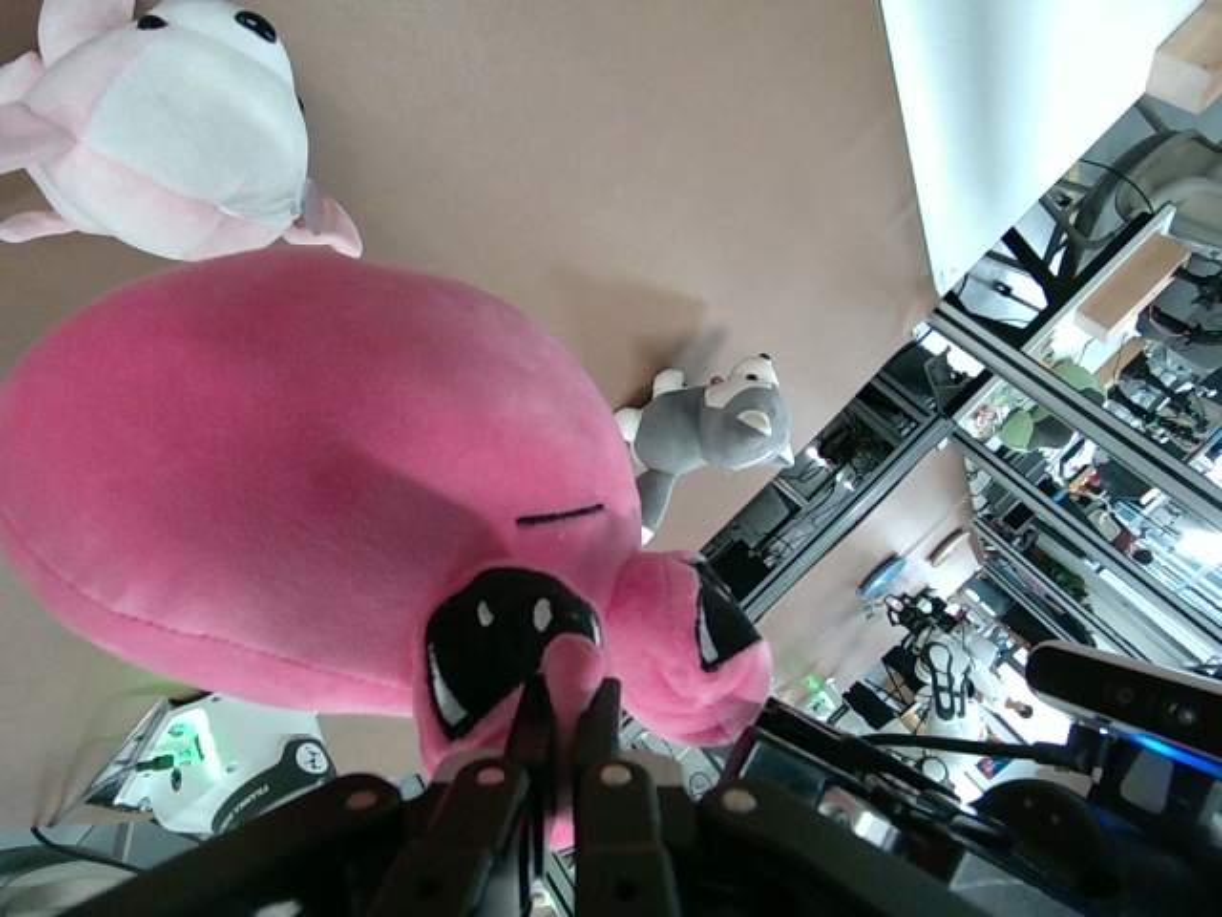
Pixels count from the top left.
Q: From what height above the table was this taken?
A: 48.9 centimetres
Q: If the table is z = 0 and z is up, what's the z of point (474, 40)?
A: 0.0 centimetres
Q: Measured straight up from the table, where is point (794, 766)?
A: 46.9 centimetres
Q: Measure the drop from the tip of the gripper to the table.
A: 44.2 centimetres
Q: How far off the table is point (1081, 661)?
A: 50.1 centimetres
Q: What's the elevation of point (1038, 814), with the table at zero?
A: 52.5 centimetres
